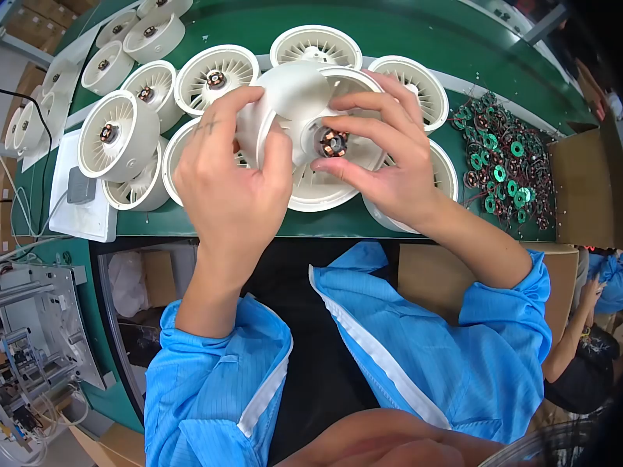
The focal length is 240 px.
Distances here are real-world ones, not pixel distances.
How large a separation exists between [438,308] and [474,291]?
122 mm

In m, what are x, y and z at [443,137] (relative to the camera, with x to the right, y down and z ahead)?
(0.243, -0.172, 0.358)

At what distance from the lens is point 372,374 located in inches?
7.46

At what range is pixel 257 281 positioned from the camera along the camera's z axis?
1.716ft

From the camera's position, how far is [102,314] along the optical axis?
36.4cm

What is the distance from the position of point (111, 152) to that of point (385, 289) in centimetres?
48.7

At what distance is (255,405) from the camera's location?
0.559 ft

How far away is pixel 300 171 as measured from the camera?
0.802 ft

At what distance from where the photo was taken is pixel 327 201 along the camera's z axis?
24.3 cm

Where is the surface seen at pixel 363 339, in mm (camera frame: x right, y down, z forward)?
(55, 105, 221)

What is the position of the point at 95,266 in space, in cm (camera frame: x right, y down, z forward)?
(-47.3, 6.9, 36.3)

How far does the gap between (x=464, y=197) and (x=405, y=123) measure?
28.2 cm

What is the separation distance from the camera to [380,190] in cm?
20.6

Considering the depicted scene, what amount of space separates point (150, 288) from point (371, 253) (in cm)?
92.8

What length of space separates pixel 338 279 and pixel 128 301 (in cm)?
84.7

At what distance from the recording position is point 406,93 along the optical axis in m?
0.18

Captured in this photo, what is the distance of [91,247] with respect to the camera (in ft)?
1.17

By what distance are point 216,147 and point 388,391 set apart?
23.6cm
